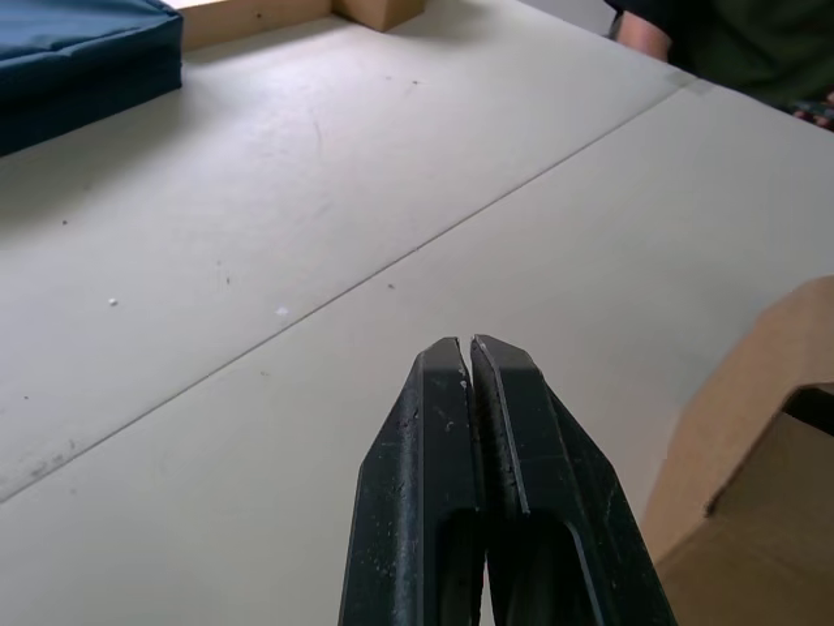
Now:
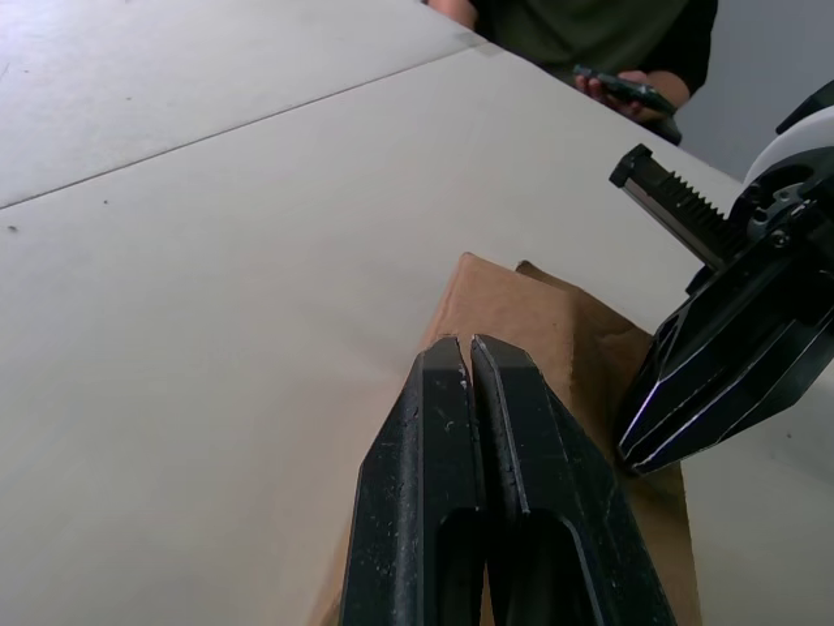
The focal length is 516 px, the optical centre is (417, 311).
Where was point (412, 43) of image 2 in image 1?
[627, 93]
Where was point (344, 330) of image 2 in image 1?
[621, 364]
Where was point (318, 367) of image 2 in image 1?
[608, 392]
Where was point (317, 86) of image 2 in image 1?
[557, 148]
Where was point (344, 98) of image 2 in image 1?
[581, 157]
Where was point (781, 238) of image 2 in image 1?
out of view
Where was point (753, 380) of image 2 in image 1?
out of view
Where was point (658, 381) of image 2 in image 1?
out of view
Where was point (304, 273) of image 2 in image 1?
[581, 316]
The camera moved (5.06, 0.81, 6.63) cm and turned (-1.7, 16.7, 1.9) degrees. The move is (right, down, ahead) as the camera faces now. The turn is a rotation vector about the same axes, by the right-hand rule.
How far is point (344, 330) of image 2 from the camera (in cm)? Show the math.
In image 1: (621, 364)
Lens distortion: small
Corrected for the turn = (621, 364) rotated by (1.7, -16.7, -1.9) degrees = (462, 342)
Shift in x = 462 − 344 = 118 px
Pixels from centre = 462 − 417 = 45 px
Depth = (focal length × move right − pixels from centre × move ahead) / shift = (516 × 5.06 − 45 × 6.63) / 118 = (2610.96 − 298.35) / 118 = 2312.61 / 118 = 19.6 cm
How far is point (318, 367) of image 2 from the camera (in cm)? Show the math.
In image 1: (608, 392)
Lens distortion: small
Corrected for the turn = (608, 392) rotated by (1.7, -16.7, -1.9) degrees = (451, 368)
Shift in x = 451 − 318 = 133 px
Pixels from centre = 451 − 417 = 34 px
Depth = (focal length × move right − pixels from centre × move ahead) / shift = (516 × 5.06 − 34 × 6.63) / 133 = (2610.96 − 225.42) / 133 = 2385.54 / 133 = 17.9 cm
